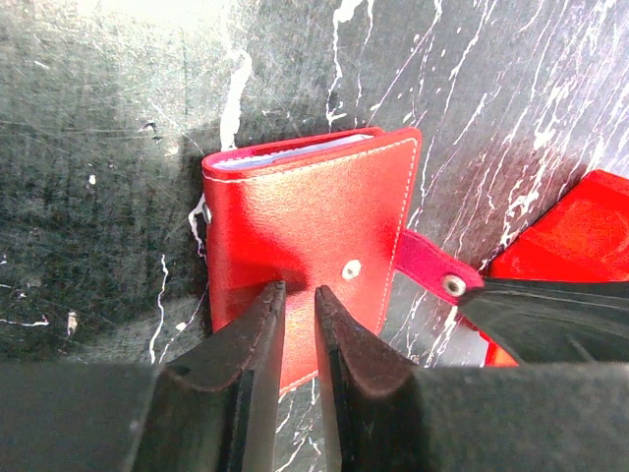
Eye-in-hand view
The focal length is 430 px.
distance camera the spot at pixel (x=449, y=174)
Its depth is about 0.217 m.
Do you think the spot at pixel (x=410, y=79) or the spot at pixel (x=252, y=277) is closer to the camera?
The closer one is the spot at pixel (x=252, y=277).
Estimate depth: the spot at pixel (x=329, y=156).
It's 0.126 m away.
Say which is nearer to the lens: the spot at pixel (x=526, y=360) or the spot at pixel (x=544, y=106).
The spot at pixel (x=526, y=360).
what depth is the spot at pixel (x=454, y=44) at
Looks like 0.170 m.
Give an estimate of the distance between the spot at pixel (x=544, y=106) and the spot at pixel (x=449, y=174).
approx 0.086 m
Estimate how far the spot at pixel (x=410, y=79) lies from the spot at pixel (x=252, y=277) in the physical scene.
Looks like 0.096 m.
